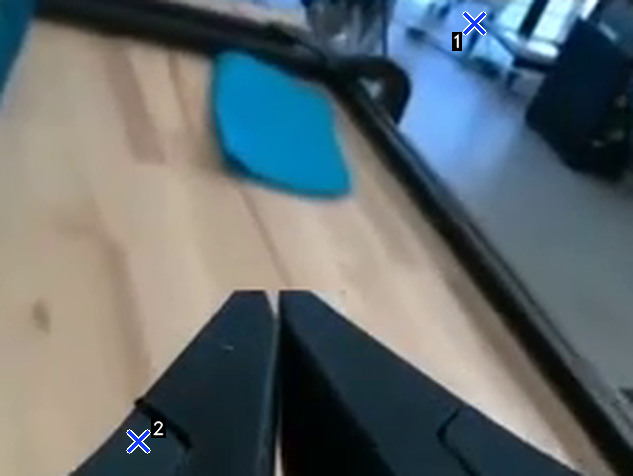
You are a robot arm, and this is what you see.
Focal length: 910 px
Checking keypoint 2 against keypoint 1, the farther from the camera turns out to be keypoint 1.
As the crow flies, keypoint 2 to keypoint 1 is 172.5 inches.
